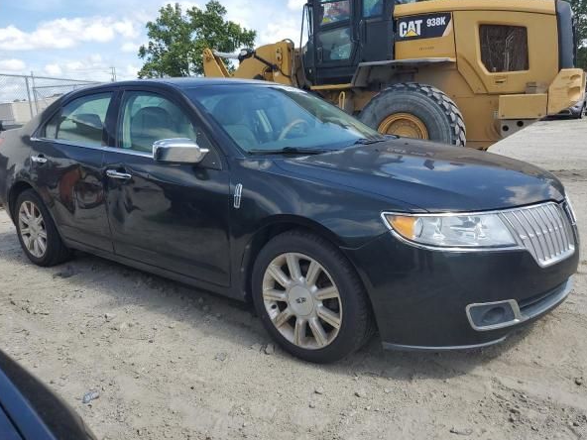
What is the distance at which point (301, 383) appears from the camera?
9.40 feet

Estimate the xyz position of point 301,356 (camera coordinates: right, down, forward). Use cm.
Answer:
(5, 78, 305)

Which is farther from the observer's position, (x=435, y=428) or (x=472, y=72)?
(x=472, y=72)

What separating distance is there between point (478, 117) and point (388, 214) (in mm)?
5731

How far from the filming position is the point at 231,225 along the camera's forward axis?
3247mm

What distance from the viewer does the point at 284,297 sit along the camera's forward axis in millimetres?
3080

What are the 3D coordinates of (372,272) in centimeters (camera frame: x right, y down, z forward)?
(40, 26, 269)

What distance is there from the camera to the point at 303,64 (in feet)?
29.7

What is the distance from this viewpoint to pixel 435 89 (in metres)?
7.18

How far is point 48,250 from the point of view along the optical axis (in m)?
4.75

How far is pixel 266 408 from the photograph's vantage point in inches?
105

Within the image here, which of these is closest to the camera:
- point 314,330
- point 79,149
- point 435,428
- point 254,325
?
point 435,428

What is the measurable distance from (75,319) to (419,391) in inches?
95.7

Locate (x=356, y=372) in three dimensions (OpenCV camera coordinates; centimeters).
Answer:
(35, 84, 295)

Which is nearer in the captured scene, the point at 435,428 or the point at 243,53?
the point at 435,428

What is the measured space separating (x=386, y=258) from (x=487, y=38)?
6106 millimetres

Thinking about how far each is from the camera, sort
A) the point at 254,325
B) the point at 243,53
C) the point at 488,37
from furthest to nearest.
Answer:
the point at 243,53, the point at 488,37, the point at 254,325

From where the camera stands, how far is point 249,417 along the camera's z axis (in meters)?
2.59

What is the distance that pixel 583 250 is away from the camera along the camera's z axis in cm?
467

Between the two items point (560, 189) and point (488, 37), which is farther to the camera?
point (488, 37)

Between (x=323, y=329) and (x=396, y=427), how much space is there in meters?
0.68

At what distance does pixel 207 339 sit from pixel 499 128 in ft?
19.0

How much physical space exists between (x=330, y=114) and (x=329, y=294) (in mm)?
1831
